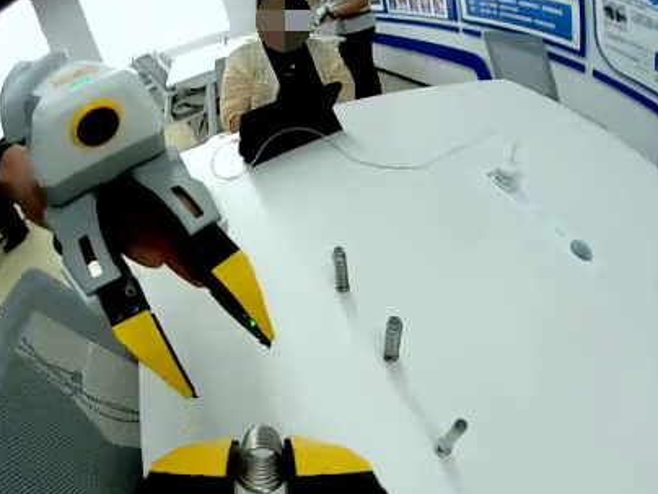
In terms of distance from the camera, does the spot at 74,33 exceed the spot at 331,39? Return JSON. Answer: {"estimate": true}
Range to the spot at 445,256? [meters] No need to be exact. Return JSON. Answer: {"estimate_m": 0.4}
Does the spot at 484,183 lie beyond 0.2 meters of the camera? Return JSON. Answer: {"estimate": true}
How far does the camera sit from the spot at 210,20? [meters] No need to be exact. Return JSON. Answer: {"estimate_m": 3.5}
Need to know how much deeper the spot at 113,28 is than the spot at 232,61. [meters] No need to be exact. Return JSON. Answer: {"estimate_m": 2.0}
